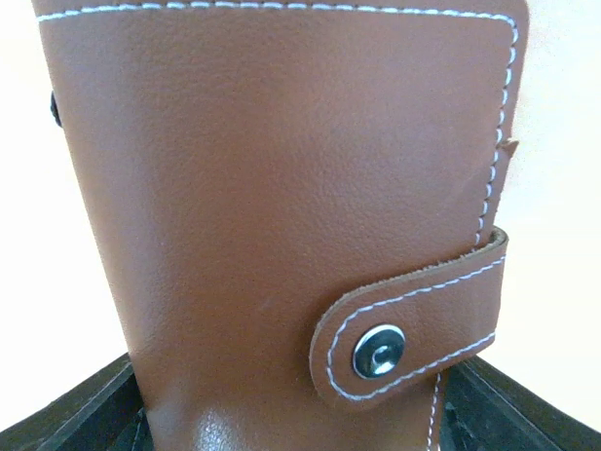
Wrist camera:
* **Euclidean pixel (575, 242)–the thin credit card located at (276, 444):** no thin credit card visible
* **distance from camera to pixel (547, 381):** 13.8 cm
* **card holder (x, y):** (280, 189)
